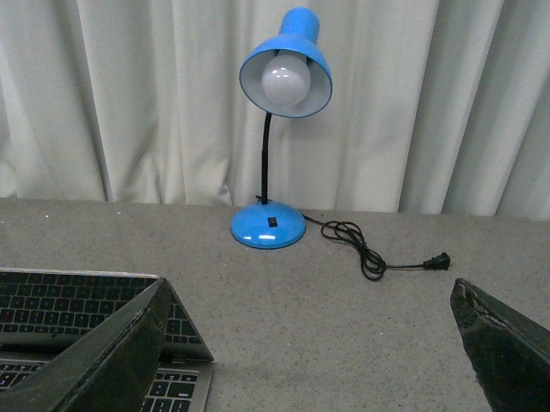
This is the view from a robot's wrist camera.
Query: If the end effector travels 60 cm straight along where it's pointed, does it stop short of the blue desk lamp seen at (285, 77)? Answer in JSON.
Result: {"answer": false}
